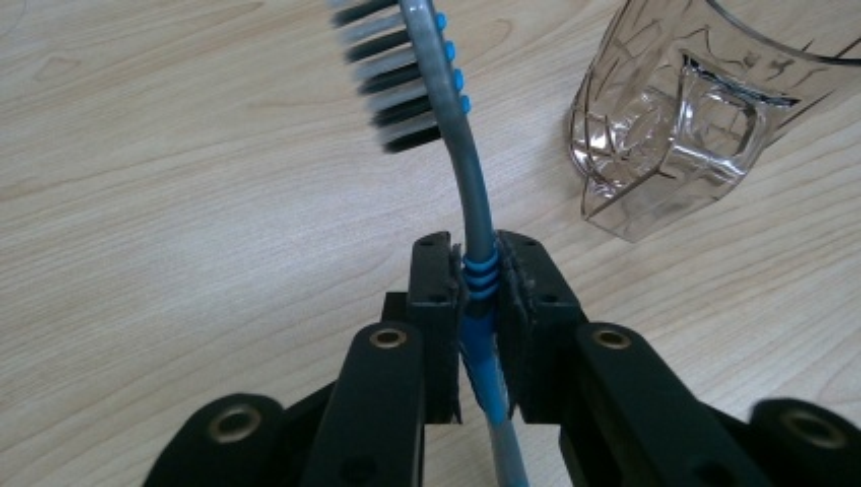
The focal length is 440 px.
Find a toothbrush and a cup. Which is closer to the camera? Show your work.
Toothbrush: pixel (407, 86), depth ≈ 8.1 cm
Cup: pixel (701, 86), depth ≈ 12.2 cm
Depths: 8.1 < 12.2
Answer: toothbrush
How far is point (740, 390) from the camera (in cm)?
18.1
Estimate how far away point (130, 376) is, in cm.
17.2
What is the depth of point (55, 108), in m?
0.204
